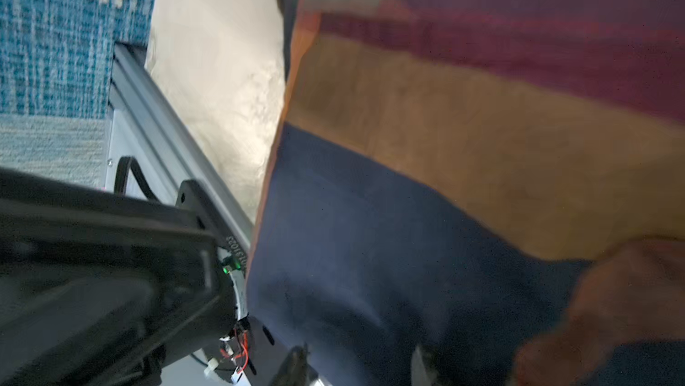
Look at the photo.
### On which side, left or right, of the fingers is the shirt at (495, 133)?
right

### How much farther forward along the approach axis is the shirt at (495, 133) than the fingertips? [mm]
approximately 12 mm

